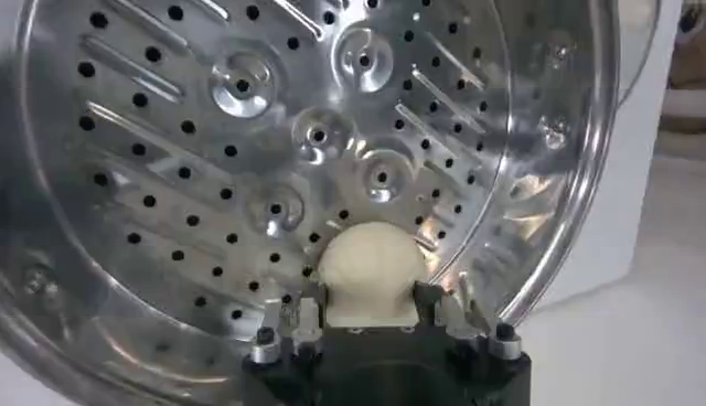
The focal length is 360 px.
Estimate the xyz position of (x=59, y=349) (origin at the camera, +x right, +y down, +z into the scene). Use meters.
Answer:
(-0.114, 0.054, 0.137)

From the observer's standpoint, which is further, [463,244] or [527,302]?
[463,244]

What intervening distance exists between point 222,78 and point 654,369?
557 millimetres

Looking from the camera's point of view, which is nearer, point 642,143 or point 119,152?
point 119,152

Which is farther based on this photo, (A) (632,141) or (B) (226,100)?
(A) (632,141)

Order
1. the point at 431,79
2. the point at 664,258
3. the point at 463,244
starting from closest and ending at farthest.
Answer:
the point at 431,79, the point at 463,244, the point at 664,258

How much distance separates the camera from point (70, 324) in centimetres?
15.3

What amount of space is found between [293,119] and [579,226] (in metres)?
0.18

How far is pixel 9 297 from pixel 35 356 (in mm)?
24

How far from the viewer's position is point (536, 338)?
0.50m

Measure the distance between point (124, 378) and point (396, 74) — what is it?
211 millimetres

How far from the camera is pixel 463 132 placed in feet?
0.82

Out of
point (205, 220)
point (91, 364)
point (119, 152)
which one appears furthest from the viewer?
point (205, 220)

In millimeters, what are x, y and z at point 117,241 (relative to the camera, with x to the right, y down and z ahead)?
(-127, 17, 190)

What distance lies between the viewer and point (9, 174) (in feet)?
0.51

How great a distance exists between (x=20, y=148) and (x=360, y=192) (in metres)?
0.17

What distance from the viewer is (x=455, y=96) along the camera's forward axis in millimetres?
240

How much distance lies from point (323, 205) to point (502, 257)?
0.409 ft

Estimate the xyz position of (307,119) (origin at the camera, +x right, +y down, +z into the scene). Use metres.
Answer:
(-0.028, -0.051, 0.209)

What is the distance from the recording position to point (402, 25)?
0.701 ft

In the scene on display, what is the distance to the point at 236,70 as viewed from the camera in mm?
188

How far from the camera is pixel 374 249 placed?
19.8cm

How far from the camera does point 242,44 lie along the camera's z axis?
0.609ft
